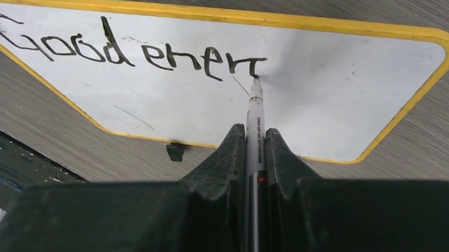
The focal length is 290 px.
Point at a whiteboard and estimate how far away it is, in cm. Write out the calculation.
Location: (150, 72)
Endpoints: (15, 59), (418, 99)
Size in pixels = sqrt((418 - 15)**2 + (99 - 59)**2) = 405 px
Real size ~ 29.5 cm
Distance from the camera = focal length * real size / size in pixels = 290 * 29.5 / 405 = 21.1 cm
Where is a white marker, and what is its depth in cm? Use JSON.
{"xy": [255, 213], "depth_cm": 9.1}
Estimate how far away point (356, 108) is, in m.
0.208
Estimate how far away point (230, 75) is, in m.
0.197
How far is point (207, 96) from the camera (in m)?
0.229
